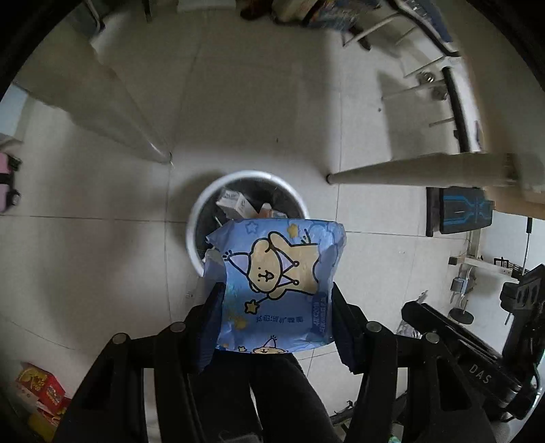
the round white trash bin located at (198, 211) range from camera: 36.6cm.
the surface at (158, 221) or the surface at (403, 353) in front: The surface at (403, 353).
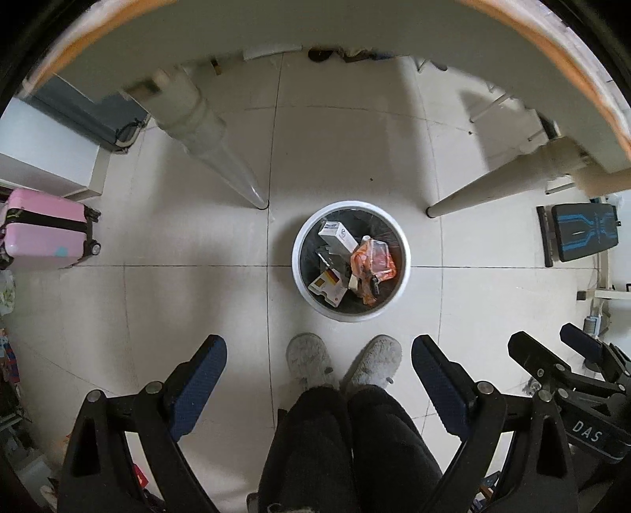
the orange bag located at (373, 259) range from camera: 51.0cm.
the surface at (225, 144) or the white carton located at (338, 233) in front: The surface at (225, 144).
